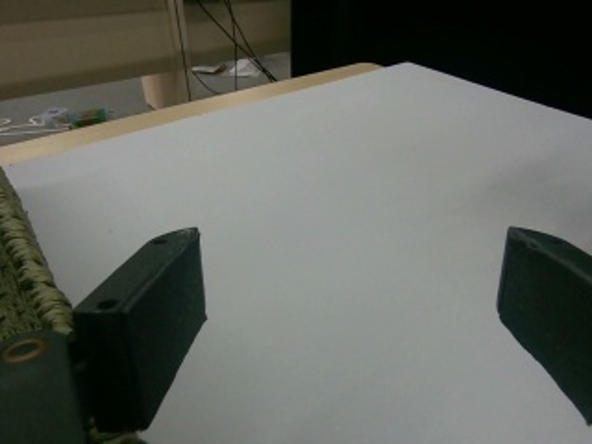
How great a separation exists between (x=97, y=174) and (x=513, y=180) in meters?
0.401

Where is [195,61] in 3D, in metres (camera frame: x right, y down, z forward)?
(-0.412, -0.658, 1.674)

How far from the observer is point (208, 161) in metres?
0.409

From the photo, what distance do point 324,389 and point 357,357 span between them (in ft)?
0.091

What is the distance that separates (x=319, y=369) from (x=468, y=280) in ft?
0.421

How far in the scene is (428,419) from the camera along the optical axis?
19.9 cm

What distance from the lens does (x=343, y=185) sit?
37.3 cm

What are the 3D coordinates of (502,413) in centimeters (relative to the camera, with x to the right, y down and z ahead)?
(10.7, 9.9, 20.0)

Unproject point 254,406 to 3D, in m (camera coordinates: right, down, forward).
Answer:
(-0.021, 0.094, 0.205)

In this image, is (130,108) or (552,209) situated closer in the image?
(552,209)

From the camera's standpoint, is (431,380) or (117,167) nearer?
(431,380)

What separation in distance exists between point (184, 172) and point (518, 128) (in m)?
0.403

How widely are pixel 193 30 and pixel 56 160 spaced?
1384mm

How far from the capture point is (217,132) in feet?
1.522

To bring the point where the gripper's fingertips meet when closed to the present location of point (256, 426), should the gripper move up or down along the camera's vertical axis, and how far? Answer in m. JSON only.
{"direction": "down", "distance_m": 0.093}

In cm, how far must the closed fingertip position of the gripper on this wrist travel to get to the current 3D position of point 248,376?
13.7

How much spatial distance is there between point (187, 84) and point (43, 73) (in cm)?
50.5

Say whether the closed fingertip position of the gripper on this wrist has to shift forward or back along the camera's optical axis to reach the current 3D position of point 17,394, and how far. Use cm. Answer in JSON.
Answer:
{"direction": "back", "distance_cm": 6.0}

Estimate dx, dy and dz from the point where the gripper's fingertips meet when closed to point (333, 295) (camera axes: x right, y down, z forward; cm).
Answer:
(0.9, 4.1, 15.3)

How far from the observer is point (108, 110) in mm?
2017

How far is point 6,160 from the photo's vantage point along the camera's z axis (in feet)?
1.382

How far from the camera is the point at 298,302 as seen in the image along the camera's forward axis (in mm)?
261

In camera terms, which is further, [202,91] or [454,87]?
[202,91]

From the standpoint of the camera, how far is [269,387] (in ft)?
0.700

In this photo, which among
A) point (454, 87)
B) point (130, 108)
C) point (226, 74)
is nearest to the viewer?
point (454, 87)

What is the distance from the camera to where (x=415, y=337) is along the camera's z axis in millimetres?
238

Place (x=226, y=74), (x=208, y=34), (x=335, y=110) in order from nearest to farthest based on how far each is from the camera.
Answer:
1. (x=335, y=110)
2. (x=208, y=34)
3. (x=226, y=74)
